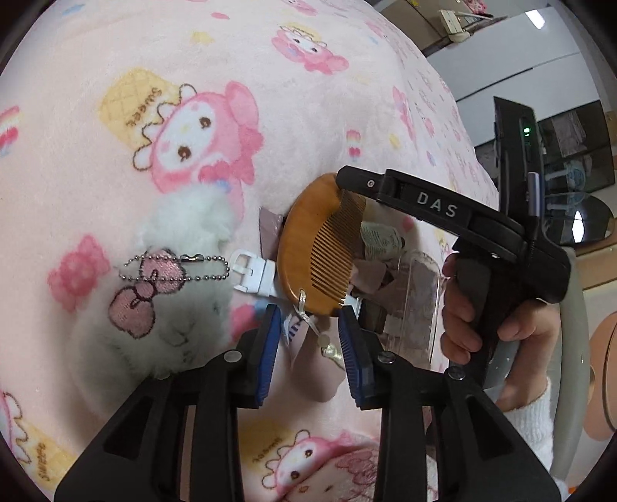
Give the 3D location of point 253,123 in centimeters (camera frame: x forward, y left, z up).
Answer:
(12.2, 3.1, 7.5)

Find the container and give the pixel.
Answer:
(418,305)

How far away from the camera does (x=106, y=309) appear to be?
0.219ft

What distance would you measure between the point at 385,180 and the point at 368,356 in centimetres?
8.7

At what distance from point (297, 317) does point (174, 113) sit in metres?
0.13

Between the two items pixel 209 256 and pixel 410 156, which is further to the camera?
pixel 410 156

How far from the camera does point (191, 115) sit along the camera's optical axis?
0.10 m

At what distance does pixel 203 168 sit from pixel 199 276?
5.1 centimetres

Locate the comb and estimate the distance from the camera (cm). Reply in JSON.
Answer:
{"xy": [308, 239], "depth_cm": 13.3}

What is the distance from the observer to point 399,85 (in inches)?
9.47

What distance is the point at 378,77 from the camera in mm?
213

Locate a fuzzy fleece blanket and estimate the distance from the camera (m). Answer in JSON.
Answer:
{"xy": [308, 115], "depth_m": 0.153}

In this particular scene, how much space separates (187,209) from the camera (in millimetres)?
94

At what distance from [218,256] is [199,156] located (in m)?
0.05

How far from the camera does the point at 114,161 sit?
0.07 m

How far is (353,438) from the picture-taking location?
0.444 feet

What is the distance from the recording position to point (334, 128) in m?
0.17

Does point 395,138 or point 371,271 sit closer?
point 371,271

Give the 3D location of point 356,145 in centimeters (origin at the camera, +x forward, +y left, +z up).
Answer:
(18.6, -4.2, 9.1)

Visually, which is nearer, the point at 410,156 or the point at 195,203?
the point at 195,203
